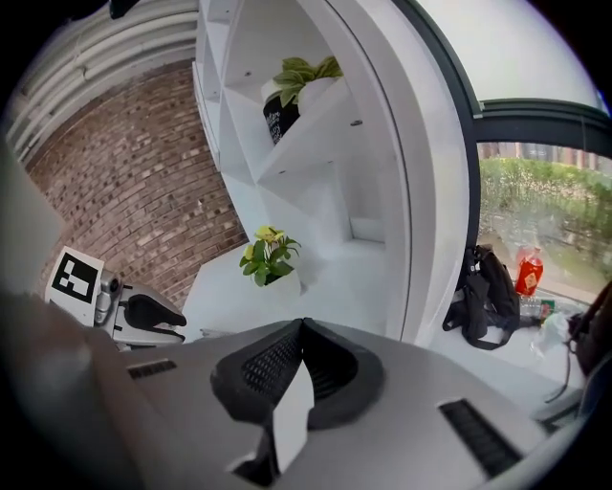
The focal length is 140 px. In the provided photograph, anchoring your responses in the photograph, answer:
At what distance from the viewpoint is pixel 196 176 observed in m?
0.772

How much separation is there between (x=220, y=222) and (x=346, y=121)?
1.043 meters

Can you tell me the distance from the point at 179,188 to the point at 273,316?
1.047 meters

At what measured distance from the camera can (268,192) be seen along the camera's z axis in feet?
0.922

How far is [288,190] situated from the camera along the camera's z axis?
0.301 metres

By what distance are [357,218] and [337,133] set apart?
29.7 centimetres

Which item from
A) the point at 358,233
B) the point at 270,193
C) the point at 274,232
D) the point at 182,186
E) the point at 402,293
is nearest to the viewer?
the point at 402,293

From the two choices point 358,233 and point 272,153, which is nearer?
point 272,153

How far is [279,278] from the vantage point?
245mm

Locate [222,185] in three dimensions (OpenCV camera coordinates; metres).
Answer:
(-0.582, -0.438, 0.874)

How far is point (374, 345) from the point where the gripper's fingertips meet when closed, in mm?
60

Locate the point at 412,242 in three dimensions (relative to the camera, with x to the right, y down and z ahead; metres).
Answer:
(0.065, -0.003, 0.077)

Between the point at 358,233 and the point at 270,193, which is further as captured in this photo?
the point at 358,233

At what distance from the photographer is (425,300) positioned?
3.31 inches

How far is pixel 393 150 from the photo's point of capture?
60 mm

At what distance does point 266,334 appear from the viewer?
84 millimetres

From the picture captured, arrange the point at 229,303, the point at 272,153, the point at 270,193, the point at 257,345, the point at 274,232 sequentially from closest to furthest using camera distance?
the point at 257,345, the point at 272,153, the point at 274,232, the point at 270,193, the point at 229,303

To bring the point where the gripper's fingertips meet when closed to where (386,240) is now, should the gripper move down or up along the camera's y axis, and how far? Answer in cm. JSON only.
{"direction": "up", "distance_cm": 5.8}

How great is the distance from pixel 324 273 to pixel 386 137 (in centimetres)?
28.8

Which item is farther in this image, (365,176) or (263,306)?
(365,176)

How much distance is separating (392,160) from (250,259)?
0.239 meters

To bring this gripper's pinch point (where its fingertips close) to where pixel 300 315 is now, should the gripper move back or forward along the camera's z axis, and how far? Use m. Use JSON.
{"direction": "forward", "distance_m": 0.131}

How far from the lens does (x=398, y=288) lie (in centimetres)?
9.8

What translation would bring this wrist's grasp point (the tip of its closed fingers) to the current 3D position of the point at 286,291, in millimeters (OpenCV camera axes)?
(-30, 29, 159)

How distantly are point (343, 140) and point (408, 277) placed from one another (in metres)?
0.165

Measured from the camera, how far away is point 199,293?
441 millimetres

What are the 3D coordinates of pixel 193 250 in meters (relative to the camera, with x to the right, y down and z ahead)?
(-0.777, 0.014, 0.851)
